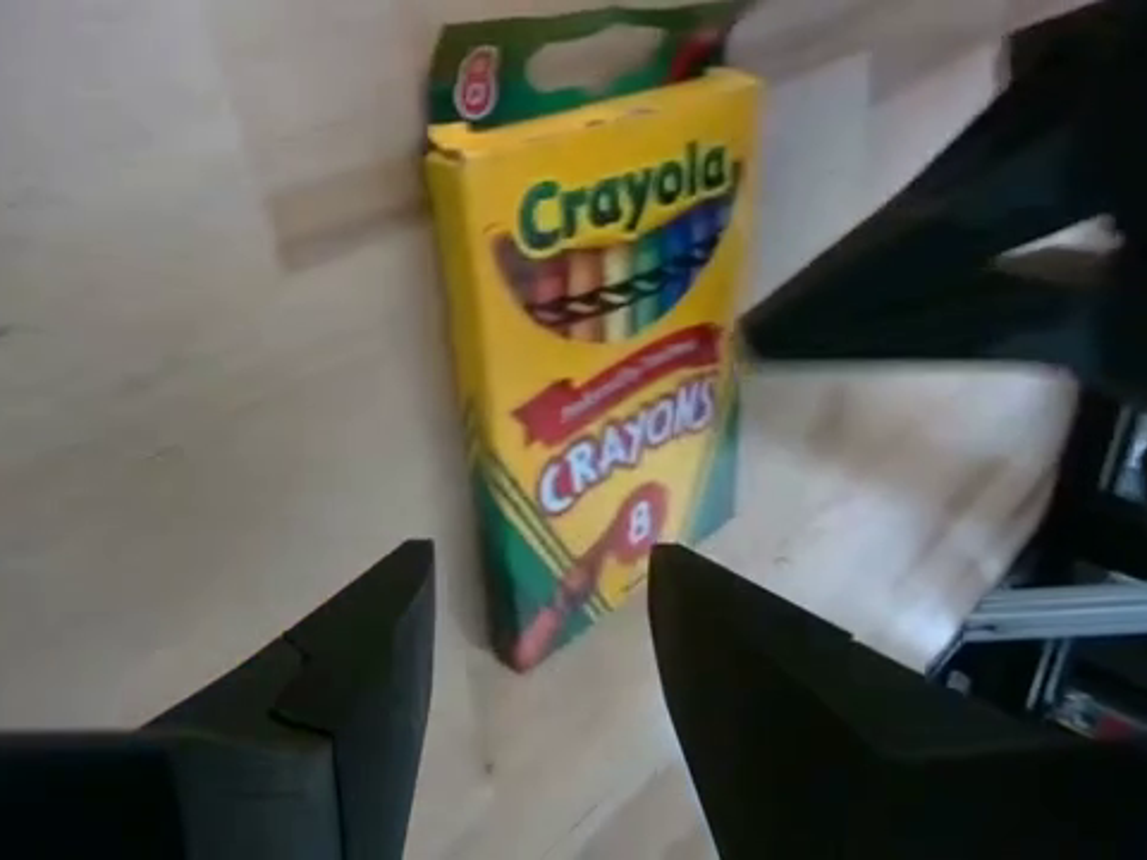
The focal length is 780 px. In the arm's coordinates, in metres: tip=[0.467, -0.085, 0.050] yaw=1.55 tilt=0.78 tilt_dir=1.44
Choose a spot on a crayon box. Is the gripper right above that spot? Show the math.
Crayon box: pixel (591, 187)
Spot straight below the gripper: (403, 496)
Gap right in the image ≈ 0.029 m
Gap up in the image ≈ 0.049 m
Image right, in the arm's axes = (cos(yaw), sin(yaw)) = (cos(1.55), sin(1.55)) = (0.021, 1.000)
Image up, in the arm's axes = (-sin(yaw), cos(yaw)) = (-1.000, 0.021)
Move = gap right × image right + gap up × image up = 0.029 × (0.021, 1.000) + 0.049 × (-1.000, 0.021) = (-0.048, 0.030) m
New position = tip + move = (0.467, -0.085) + (-0.048, 0.030) = (0.419, -0.055) m
Distance to move = √((-0.048)² + 0.030²) = 0.057 m
Lined up (within 0.02 m)? 0.057 ≥ 0.02, so no
